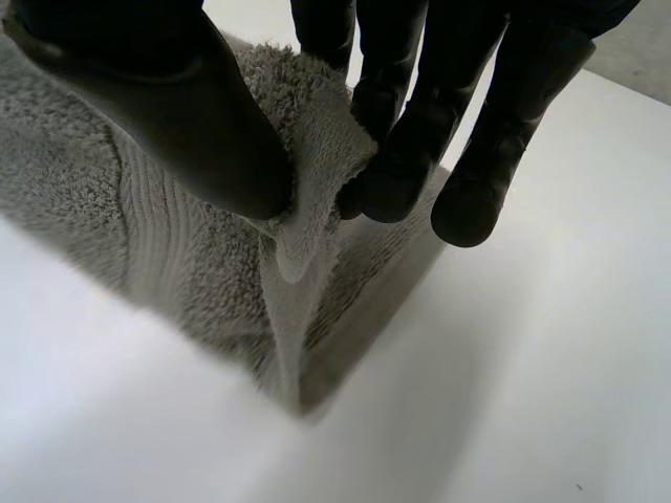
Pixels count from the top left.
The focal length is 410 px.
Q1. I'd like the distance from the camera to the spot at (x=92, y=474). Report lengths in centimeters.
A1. The depth is 15.7 cm.

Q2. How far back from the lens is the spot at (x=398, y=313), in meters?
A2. The spot at (x=398, y=313) sits about 0.221 m away.

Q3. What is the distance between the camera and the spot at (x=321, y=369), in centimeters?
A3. The depth is 19.7 cm.

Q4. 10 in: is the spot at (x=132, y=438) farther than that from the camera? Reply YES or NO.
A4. NO

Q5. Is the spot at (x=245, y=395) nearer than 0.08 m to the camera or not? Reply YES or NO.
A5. NO

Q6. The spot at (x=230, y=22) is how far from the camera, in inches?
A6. Roughly 18.4 in from the viewpoint.

